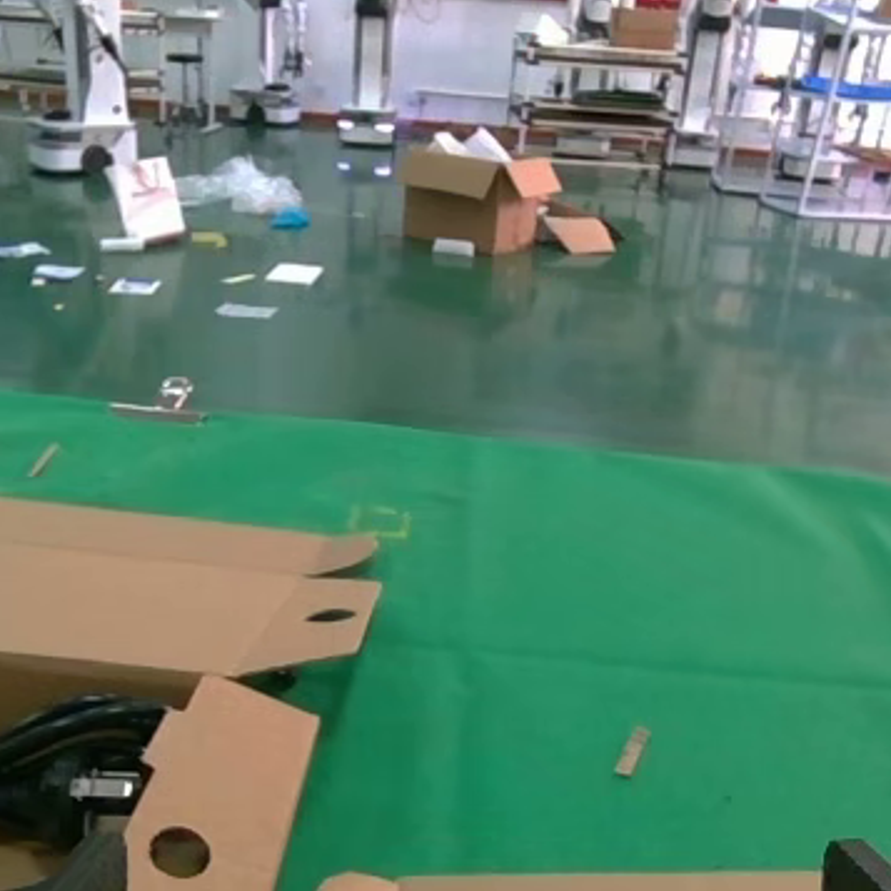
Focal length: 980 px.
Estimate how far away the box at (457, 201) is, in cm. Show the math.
Actual span ≈ 56.8 cm
Opposite edges: (405, 198), (537, 208)
Span in the image = √((537 − 405)² + (208 − 198)²) = 132 px
Distance from the camera = focal length × actual span / span in the image = 980 × 56.8 / 132 = 421.7 cm
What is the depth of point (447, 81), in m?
6.023
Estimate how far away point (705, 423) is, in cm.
284.9
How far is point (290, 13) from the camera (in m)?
5.885
